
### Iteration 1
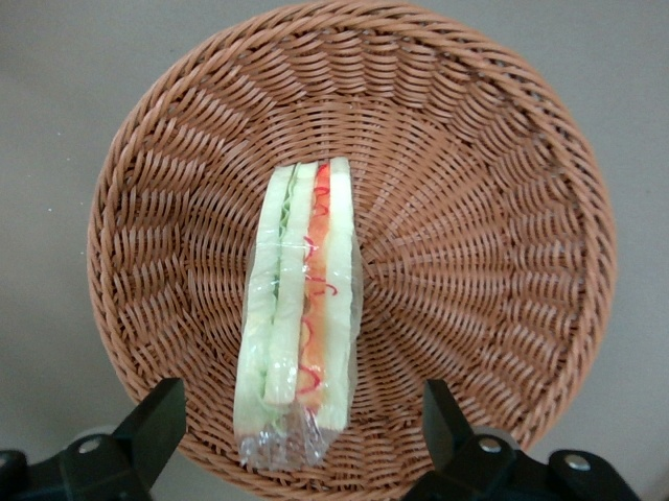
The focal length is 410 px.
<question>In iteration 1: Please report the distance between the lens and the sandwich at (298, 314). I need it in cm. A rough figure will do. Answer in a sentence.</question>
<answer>The estimated depth of the sandwich at (298, 314) from the camera is 18cm.</answer>
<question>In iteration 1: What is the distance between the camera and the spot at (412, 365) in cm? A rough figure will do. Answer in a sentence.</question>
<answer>Along the camera's viewing axis, the spot at (412, 365) is 28cm out.</answer>

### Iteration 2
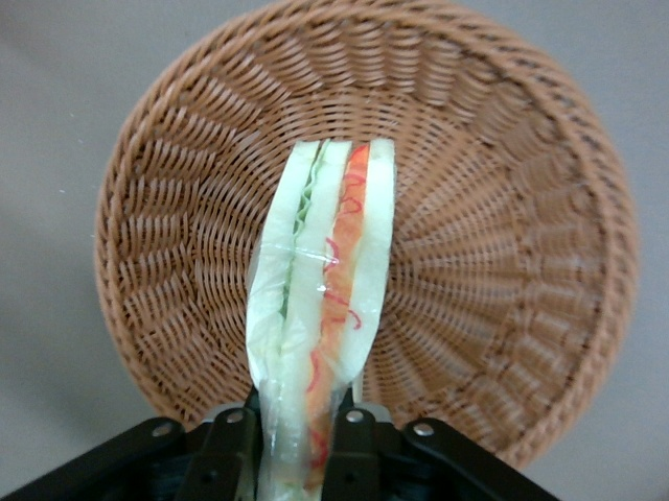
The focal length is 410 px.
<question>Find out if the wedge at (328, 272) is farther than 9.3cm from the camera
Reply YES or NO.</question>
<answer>YES</answer>

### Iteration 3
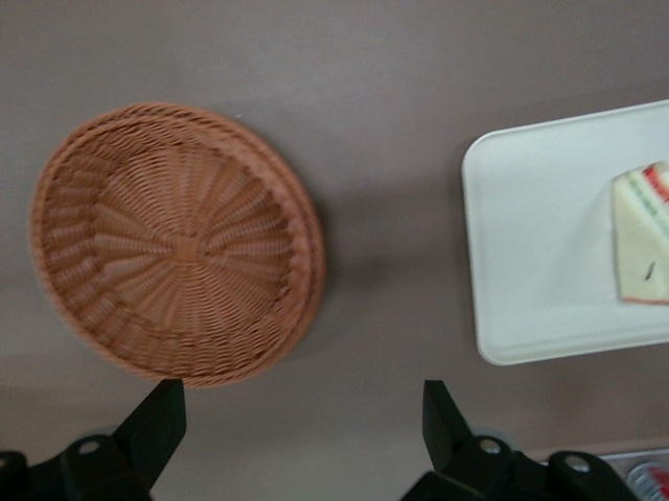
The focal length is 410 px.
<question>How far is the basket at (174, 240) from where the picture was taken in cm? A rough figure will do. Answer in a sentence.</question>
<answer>The basket at (174, 240) lies at roughly 43cm from the camera.</answer>
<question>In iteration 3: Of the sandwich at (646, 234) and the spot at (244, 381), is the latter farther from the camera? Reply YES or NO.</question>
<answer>YES</answer>
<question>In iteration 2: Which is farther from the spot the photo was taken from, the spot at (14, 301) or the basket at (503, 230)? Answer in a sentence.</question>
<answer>Of the spot at (14, 301) and the basket at (503, 230), the camera is farther from the spot at (14, 301).</answer>
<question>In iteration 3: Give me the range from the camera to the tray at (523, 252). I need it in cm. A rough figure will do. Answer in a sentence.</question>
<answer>The tray at (523, 252) is at a depth of 44cm.</answer>
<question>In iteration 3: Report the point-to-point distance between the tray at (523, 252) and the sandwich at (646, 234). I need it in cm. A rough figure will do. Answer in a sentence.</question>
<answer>The tray at (523, 252) and the sandwich at (646, 234) are 12cm apart.</answer>
